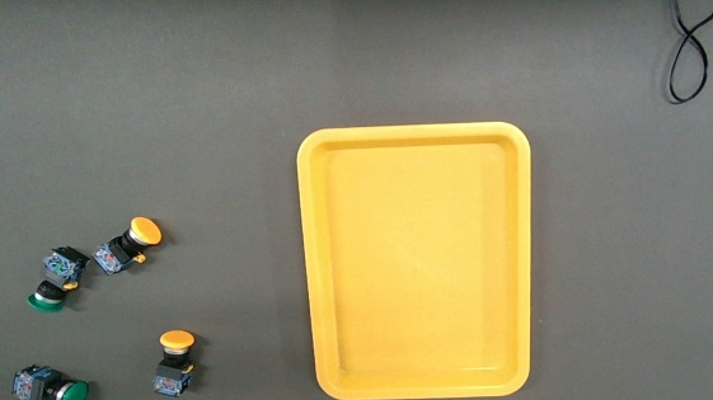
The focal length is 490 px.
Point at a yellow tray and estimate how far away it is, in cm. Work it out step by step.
Position in the image: (416, 211)
Endpoints: (412, 126), (423, 398)
Apparent size = √((423 − 412)² + (398 − 126)²) = 272 px
True size ≈ 33.3 cm
Distance = focal length × true size / apparent size = 490 × 33.3 / 272 = 60.0 cm
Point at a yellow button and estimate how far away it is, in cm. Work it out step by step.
Position in the image: (142, 226)
Endpoints: (134, 218), (158, 242)
Apparent size = √((158 − 134)² + (242 − 218)²) = 34 px
True size ≈ 4.0 cm
Distance = focal length × true size / apparent size = 490 × 4.0 / 34 = 57.6 cm
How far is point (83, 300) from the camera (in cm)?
63.5
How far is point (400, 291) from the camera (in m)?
0.617
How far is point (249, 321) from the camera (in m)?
0.635
